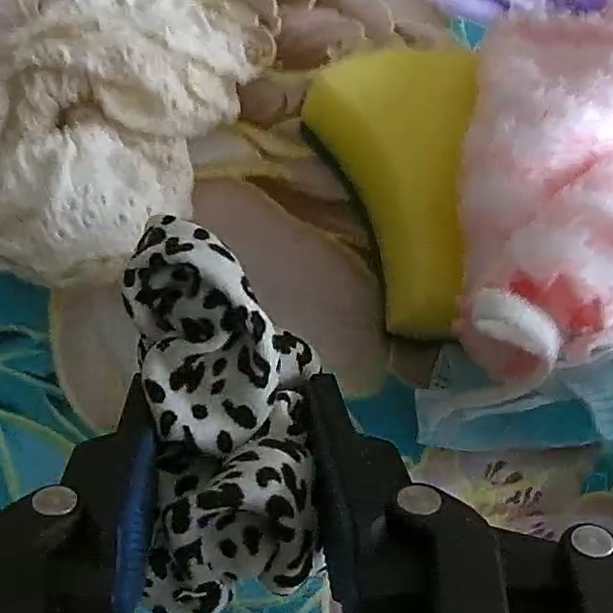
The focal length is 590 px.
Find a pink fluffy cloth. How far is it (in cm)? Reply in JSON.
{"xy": [571, 226], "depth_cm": 11.1}
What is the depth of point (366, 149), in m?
0.171
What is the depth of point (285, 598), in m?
0.127
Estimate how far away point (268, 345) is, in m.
0.102
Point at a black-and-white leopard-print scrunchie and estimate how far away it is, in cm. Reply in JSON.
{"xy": [222, 380], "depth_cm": 10.1}
